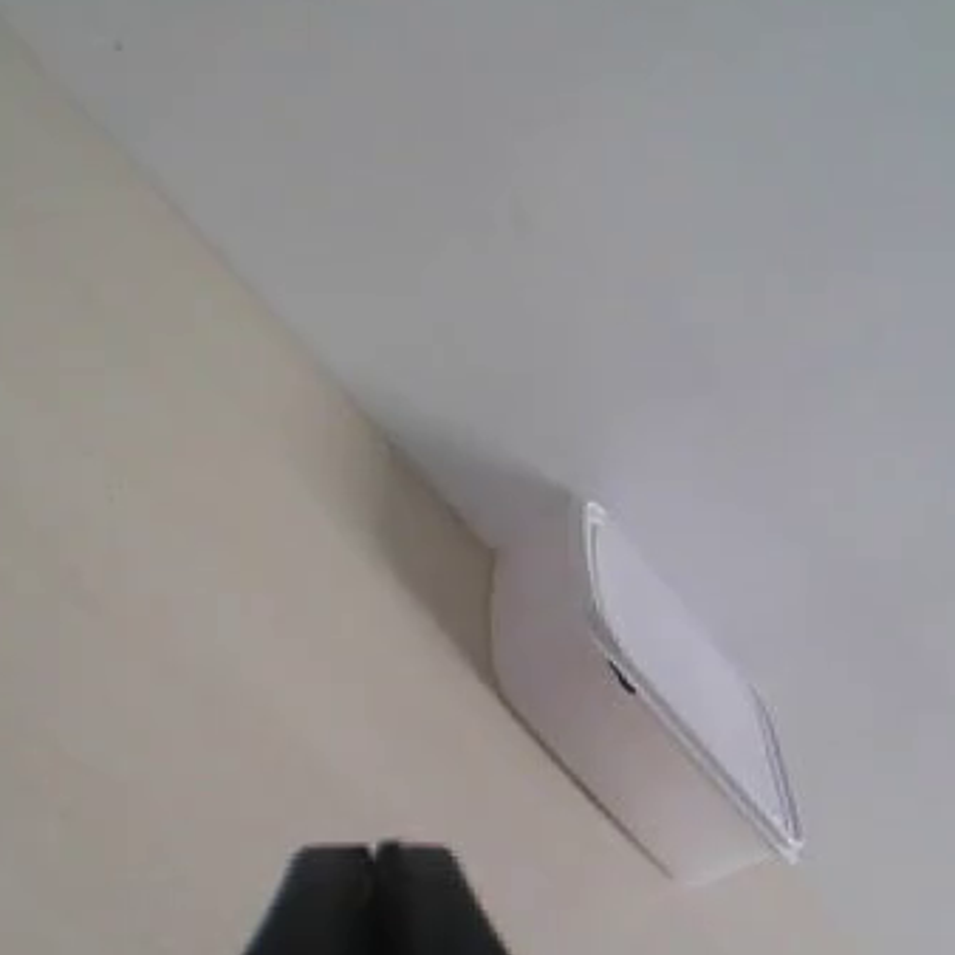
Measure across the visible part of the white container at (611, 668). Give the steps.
Real size ≈ 19.8 cm
Edge pixels: (509, 548), (765, 857)
Size in the image = √((765 − 509)² + (857 − 548)²) = 401 px
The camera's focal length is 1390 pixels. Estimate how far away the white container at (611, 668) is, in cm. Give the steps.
Depth = focal length × real size ÷ size in the image = 1390 × 19.8 ÷ 401 = 68.6 cm
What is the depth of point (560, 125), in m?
0.614
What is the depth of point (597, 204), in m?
0.635
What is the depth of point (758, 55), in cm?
59.1
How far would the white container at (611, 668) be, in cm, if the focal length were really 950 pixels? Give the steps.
Depth = focal length × real size ÷ size in the image = 950 × 19.8 ÷ 401 = 46.9 cm
